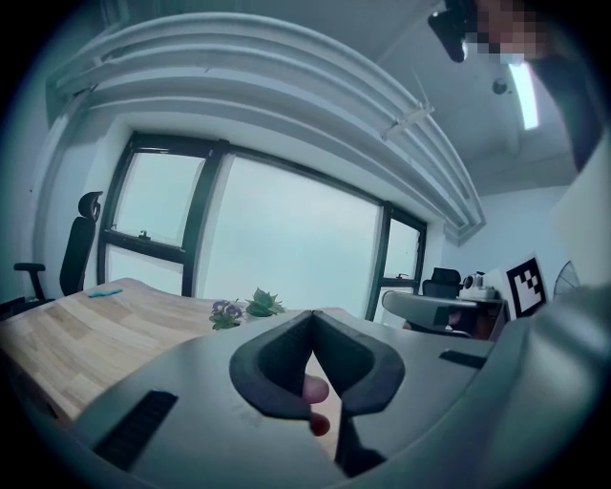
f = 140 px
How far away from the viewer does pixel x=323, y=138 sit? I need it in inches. 35.1 inches.
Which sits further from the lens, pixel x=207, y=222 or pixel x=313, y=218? Pixel x=313, y=218.
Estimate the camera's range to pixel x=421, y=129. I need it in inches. 26.2 inches.
